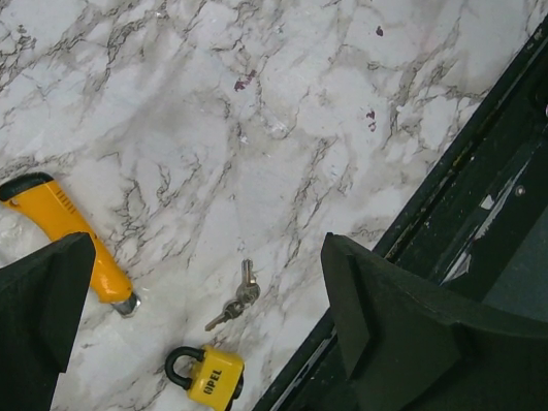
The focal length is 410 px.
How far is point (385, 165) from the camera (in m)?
0.401
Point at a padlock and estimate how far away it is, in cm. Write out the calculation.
Position in the image: (214, 384)
Edges: (169, 354), (240, 390)
Apparent size = √((240 − 169)² + (390 − 354)²) = 80 px
True size ≈ 6.9 cm
Depth = focal length × true size ÷ apparent size = 410 × 6.9 ÷ 80 = 35.4 cm
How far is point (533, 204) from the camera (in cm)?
45.9
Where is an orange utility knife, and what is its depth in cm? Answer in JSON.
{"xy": [32, 193], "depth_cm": 29.2}
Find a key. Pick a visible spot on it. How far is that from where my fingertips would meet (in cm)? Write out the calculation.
Where the fingertips would meet: at (206, 244), depth ≈ 14.9 cm
Key: at (248, 291), depth ≈ 37.1 cm
Ahead = object depth − fingertip depth = 37.1 − 14.9 = 22.2 cm
Right of the fingertips ≈ 2.8 cm
Down from the fingertips ≈ 7.1 cm
Straight-line distance = √(ahead² + right² + down²) = √(22.2² + 2.8² + 7.1²) = 23.5 cm
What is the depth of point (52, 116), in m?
0.312
